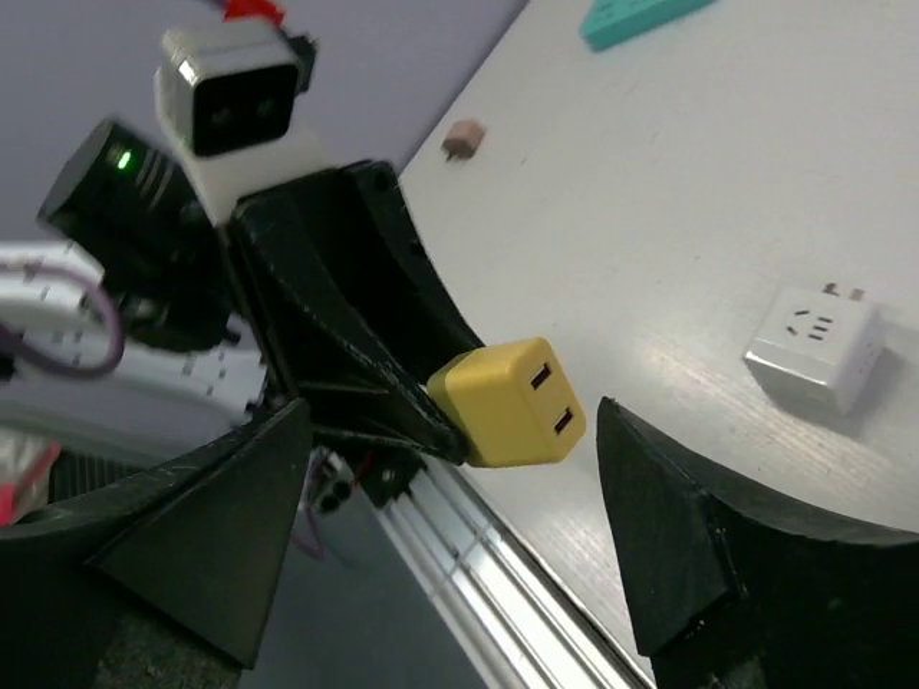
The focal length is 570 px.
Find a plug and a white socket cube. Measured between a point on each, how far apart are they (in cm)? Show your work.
Plug: pixel (510, 402), depth ≈ 18.1 cm
White socket cube: pixel (814, 345), depth ≈ 34.3 cm
Offset across the image ≈ 19.9 cm
Depth offset = 34.3 - 18.1 = 16.2 cm
Distance = √(offset across the image² + depth offset²) = √(19.9² + 16.2²) = 25.7 cm
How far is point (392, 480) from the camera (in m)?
0.582
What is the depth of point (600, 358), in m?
0.501
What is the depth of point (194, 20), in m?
0.624
